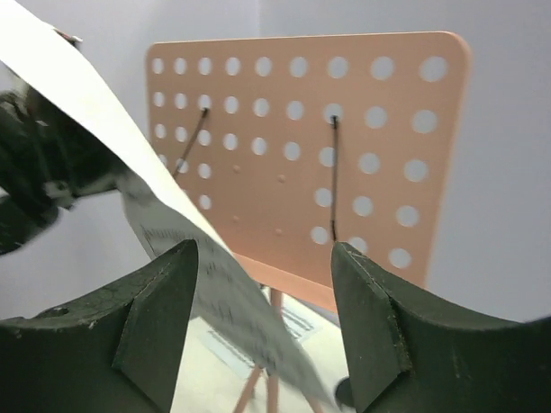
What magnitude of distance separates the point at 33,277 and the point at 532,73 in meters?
1.001

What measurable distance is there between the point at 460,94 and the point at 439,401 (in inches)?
10.83

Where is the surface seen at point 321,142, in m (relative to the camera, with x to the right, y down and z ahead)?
(0.046, -0.064, 0.355)

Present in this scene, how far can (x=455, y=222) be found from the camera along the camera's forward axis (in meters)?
0.684

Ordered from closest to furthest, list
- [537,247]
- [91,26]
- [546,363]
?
[546,363] < [537,247] < [91,26]

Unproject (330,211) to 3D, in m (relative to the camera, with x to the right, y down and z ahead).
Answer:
(0.056, 0.005, 0.360)

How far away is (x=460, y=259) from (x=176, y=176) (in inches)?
22.04

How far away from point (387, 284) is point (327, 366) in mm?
845

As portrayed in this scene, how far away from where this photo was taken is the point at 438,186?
0.991 feet

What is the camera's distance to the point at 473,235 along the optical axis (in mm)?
667

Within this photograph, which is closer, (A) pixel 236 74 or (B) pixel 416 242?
(B) pixel 416 242

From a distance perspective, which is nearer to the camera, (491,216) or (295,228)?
(295,228)

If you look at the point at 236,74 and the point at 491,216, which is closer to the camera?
the point at 236,74

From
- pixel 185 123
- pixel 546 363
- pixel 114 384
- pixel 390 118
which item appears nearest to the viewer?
pixel 546 363

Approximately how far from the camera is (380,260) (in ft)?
1.111

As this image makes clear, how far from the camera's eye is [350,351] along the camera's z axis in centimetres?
11.7

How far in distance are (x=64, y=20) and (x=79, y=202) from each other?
0.365 metres

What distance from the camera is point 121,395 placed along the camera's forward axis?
0.241 ft

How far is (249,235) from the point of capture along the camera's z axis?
1.438 ft

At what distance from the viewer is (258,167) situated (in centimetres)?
40.8

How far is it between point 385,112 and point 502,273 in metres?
0.504

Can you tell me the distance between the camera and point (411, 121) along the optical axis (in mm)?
304

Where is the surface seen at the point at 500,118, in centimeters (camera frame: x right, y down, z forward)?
(36.4, -14.3, 57.3)
